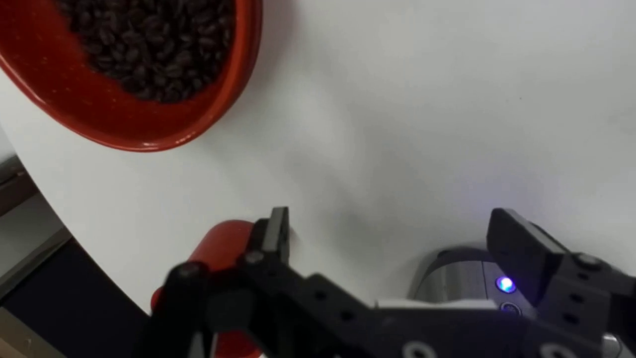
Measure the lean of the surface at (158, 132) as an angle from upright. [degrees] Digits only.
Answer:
14
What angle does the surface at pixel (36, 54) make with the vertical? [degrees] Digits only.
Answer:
21
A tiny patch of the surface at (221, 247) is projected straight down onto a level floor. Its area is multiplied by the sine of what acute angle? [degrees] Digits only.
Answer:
0
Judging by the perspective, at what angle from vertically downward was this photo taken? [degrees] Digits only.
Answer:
36
